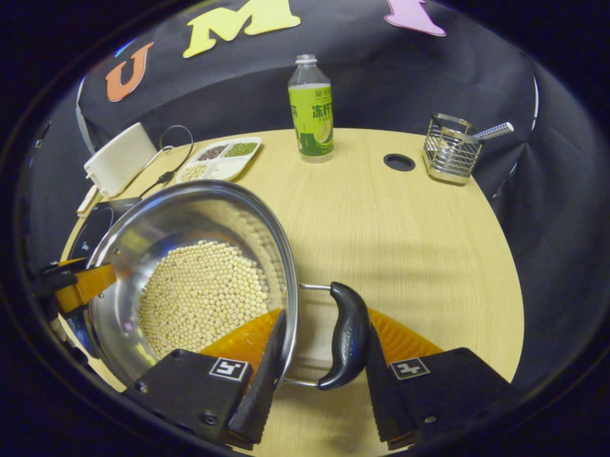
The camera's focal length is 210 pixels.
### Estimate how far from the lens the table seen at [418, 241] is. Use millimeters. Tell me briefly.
Approximately 213 mm.

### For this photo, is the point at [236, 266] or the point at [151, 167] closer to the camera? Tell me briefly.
It's the point at [236, 266].

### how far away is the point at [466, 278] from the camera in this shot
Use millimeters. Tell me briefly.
I'd estimate 170 mm.

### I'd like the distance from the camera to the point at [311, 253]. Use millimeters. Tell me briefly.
224 mm, roughly.

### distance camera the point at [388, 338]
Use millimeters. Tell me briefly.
The point at [388, 338] sits about 89 mm away.

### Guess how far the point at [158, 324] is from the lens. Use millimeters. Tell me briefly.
The depth is 167 mm.

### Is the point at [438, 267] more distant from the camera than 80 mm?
Yes.

